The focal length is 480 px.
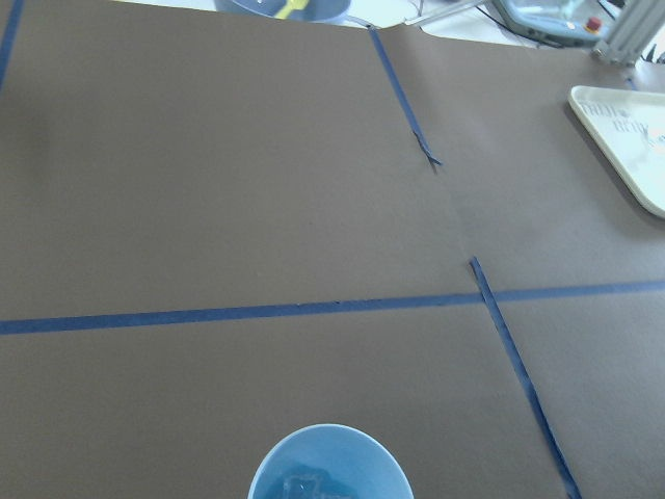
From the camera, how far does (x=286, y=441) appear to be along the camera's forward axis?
22.9 cm

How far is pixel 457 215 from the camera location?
467mm

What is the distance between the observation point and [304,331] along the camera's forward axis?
356 mm

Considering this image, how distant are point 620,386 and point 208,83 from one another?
0.47 m

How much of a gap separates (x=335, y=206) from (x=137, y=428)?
23.9 centimetres

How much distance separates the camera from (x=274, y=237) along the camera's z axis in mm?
399

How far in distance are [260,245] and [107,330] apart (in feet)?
0.42

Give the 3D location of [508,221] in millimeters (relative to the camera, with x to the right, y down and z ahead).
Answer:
(174, -30, 479)

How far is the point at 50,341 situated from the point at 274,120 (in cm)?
28.5

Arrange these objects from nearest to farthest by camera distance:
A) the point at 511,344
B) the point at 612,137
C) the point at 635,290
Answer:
the point at 511,344, the point at 635,290, the point at 612,137

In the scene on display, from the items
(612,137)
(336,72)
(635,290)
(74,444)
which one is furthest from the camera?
(612,137)

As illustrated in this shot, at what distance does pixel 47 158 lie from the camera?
1.280ft

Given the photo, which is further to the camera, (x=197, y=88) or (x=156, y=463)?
(x=197, y=88)

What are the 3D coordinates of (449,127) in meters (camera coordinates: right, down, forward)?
(0.132, -0.141, 0.547)

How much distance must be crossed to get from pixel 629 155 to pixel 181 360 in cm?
58.0

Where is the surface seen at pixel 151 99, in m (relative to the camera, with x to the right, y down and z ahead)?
(-0.172, -0.145, 0.459)

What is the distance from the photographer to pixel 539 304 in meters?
0.43

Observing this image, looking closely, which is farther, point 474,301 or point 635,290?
point 635,290

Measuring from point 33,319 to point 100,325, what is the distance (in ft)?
0.13

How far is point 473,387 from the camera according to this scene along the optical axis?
0.36m

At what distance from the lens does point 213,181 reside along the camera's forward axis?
41.8 centimetres

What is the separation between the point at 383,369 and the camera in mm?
354

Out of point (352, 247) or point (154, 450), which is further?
point (352, 247)
